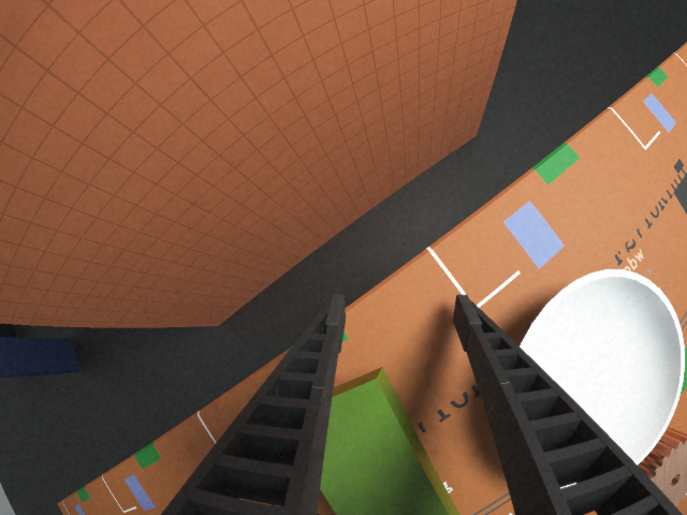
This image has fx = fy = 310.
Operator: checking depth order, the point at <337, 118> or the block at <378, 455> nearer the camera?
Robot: the block at <378, 455>
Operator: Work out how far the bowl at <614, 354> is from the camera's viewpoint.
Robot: 10.3 centimeters
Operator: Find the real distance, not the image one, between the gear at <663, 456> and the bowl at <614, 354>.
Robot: 6.7 centimeters
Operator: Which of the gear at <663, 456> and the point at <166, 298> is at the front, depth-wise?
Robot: the gear at <663, 456>
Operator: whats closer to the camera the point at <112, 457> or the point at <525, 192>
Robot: the point at <525, 192>
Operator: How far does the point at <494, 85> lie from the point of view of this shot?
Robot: 79.2 centimeters
